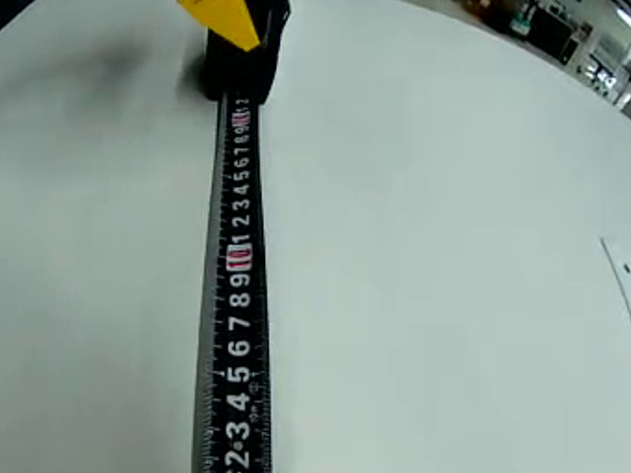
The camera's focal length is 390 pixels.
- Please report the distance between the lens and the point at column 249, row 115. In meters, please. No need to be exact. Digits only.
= 0.22
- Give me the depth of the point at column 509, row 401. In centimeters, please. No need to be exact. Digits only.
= 16
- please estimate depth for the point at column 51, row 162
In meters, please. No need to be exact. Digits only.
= 0.19
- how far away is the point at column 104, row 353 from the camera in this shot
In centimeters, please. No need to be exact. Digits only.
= 13
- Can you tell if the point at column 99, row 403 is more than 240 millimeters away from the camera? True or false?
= false
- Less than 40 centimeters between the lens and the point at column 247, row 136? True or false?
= true
